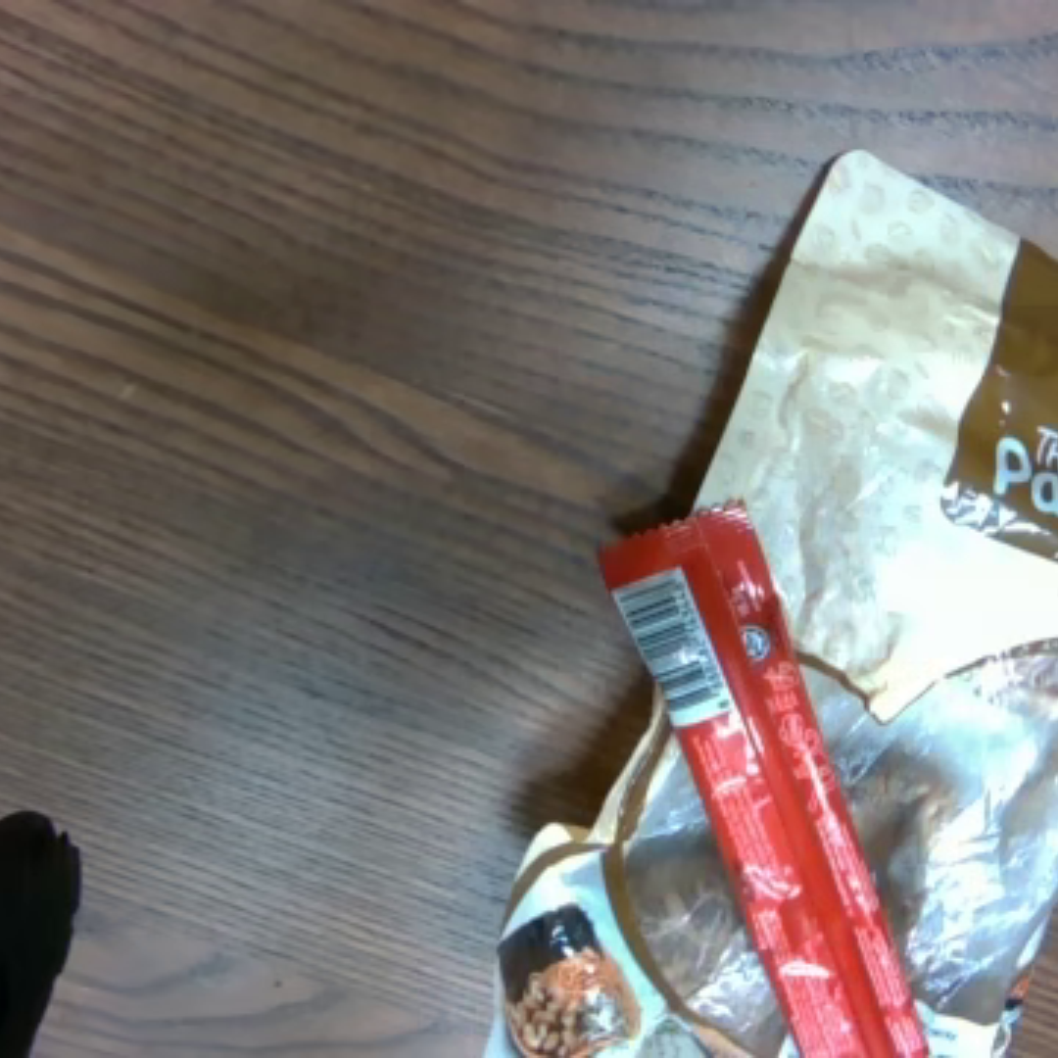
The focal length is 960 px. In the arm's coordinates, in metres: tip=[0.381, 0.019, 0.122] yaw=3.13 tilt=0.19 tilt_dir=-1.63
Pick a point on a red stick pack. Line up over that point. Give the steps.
Red stick pack: pixel (686, 574)
Going straight down, the gripper lands at: (551, 529)
Gap right in the image ≈ 0.029 m
Gap up in the image ≈ -0.004 m
Image right, in the arm's axes = (cos(yaw), sin(yaw)) = (cos(3.13), sin(3.13)) = (-1.000, 0.012)
Image up, in the arm's axes = (-sin(yaw), cos(yaw)) = (-0.012, -1.000)
Move = gap right × image right + gap up × image up = 0.029 × (-1.000, 0.012) + (-0.004) × (-0.012, -1.000) = (-0.029, 0.004) m
Target = tip + move = (0.381, 0.019) + (-0.029, 0.004) = (0.352, 0.023) m
Length of the move = √((-0.029)² + 0.004²) = 0.029 m
Lined up before moving (within 0.02 m)? 0.029 ≥ 0.02, so no
